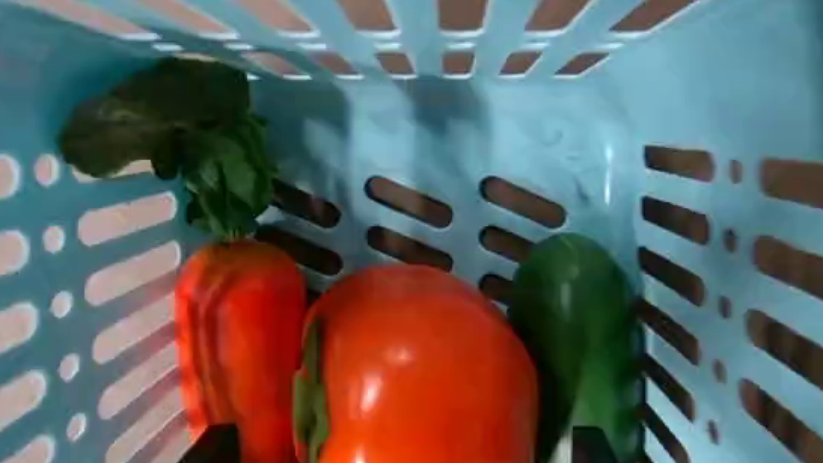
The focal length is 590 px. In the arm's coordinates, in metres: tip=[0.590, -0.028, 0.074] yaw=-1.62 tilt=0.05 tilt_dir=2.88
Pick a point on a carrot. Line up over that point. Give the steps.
Carrot: pixel (240, 371)
Where the gripper would land: (410, 433)
Gap right in the picture ≈ -0.054 m
Gap up in the picture ≈ 0.007 m
Picture right, in the arm's axes = (cos(yaw), sin(yaw)) = (cos(-1.62), sin(-1.62)) = (-0.049, -0.999)
Picture up, in the arm's axes = (-sin(yaw), cos(yaw)) = (0.999, -0.049)
Move = gap right · picture right + gap up · picture up = -0.054 · (-0.049, -0.999) + 0.007 · (0.999, -0.049) = (0.010, 0.054) m
New position = tip + move = (0.590, -0.028) + (0.010, 0.054) = (0.600, 0.026) m
Distance to move = √(0.010² + 0.054²) = 0.055 m
Lined up to begin with (within 0.02 m)? 0.055 ≥ 0.02, so no
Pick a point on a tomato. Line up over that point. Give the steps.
Tomato: pixel (421, 417)
Where the gripper would land: (410, 433)
Gap right in the picture ≈ 0.003 m
Gap up in the picture ≈ 0.008 m
Picture right, in the arm's axes = (cos(yaw), sin(yaw)) = (cos(-1.62), sin(-1.62)) = (-0.049, -0.999)
Picture up, in the arm's axes = (-sin(yaw), cos(yaw)) = (0.999, -0.049)
Move = gap right · picture right + gap up · picture up = 0.003 · (-0.049, -0.999) + 0.008 · (0.999, -0.049) = (0.008, -0.003) m
New position = tip + move = (0.590, -0.028) + (0.008, -0.003) = (0.598, -0.031) m
Distance to move = √(0.008² + (-0.003)²) = 0.009 m
Lined up to begin with (within 0.02 m)? 0.009 < 0.02, so yes
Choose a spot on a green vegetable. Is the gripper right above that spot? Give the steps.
Green vegetable: pixel (573, 394)
Where the gripper would land: (410, 433)
Gap right in the picture ≈ 0.049 m
Gap up in the picture ≈ -0.003 m
Picture right, in the arm's axes = (cos(yaw), sin(yaw)) = (cos(-1.62), sin(-1.62)) = (-0.049, -0.999)
Picture up, in the arm's axes = (-sin(yaw), cos(yaw)) = (0.999, -0.049)
Move = gap right · picture right + gap up · picture up = 0.049 · (-0.049, -0.999) + (-0.003) · (0.999, -0.049) = (-0.005, -0.049) m
New position = tip + move = (0.590, -0.028) + (-0.005, -0.049) = (0.585, -0.077) m
Distance to move = √((-0.005)² + (-0.049)²) = 0.049 m
Lined up (within 0.02 m)? 0.049 ≥ 0.02, so no
